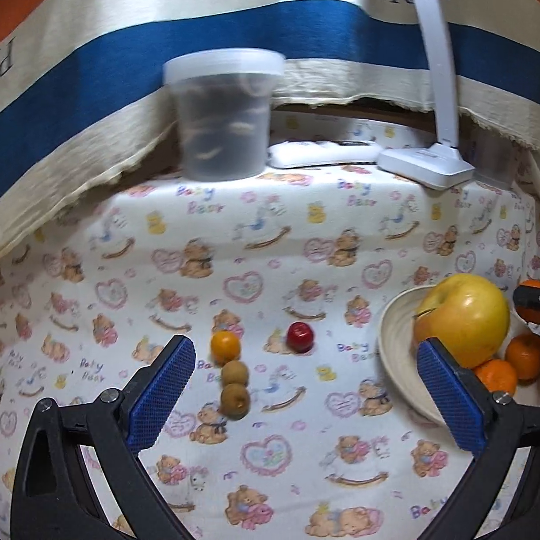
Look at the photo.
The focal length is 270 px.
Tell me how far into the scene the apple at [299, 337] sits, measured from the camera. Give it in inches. 9.4 inches
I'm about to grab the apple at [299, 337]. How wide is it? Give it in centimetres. 2.5 centimetres
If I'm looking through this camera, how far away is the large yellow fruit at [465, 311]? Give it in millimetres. 175 millimetres
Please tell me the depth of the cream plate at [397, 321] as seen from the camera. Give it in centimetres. 26.7 centimetres
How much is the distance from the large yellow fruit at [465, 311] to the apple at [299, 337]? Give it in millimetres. 145 millimetres
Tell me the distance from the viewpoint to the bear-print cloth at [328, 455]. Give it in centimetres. 15.6 centimetres
